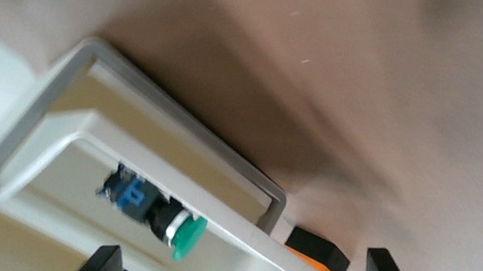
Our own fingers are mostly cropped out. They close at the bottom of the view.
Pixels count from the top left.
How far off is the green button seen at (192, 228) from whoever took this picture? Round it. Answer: 12in
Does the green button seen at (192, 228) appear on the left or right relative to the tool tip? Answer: Left
